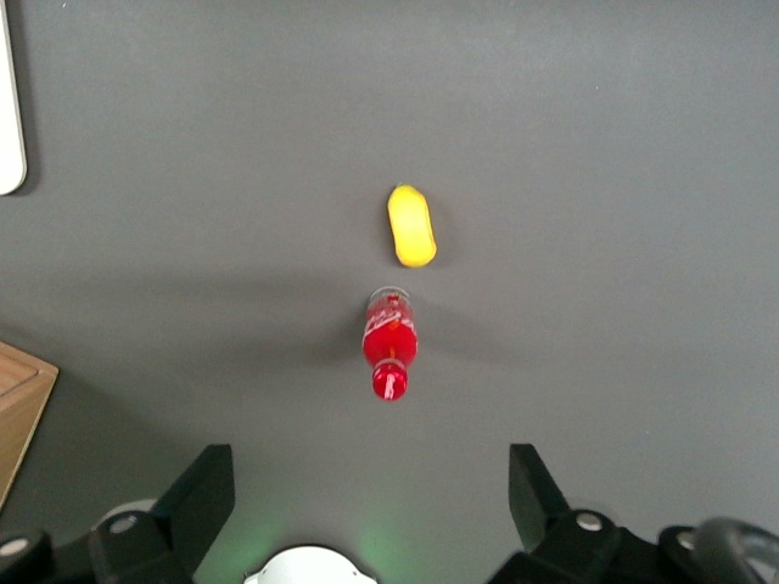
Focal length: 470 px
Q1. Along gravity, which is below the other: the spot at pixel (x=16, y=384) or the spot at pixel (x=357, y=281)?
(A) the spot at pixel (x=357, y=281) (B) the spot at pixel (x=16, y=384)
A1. (A) the spot at pixel (x=357, y=281)

